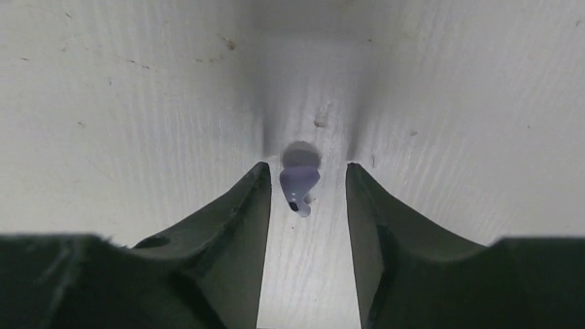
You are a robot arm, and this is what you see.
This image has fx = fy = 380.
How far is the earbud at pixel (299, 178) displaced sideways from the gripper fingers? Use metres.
The left/right gap between the gripper fingers and the earbud at pixel (299, 178) measures 0.004 m to the left.
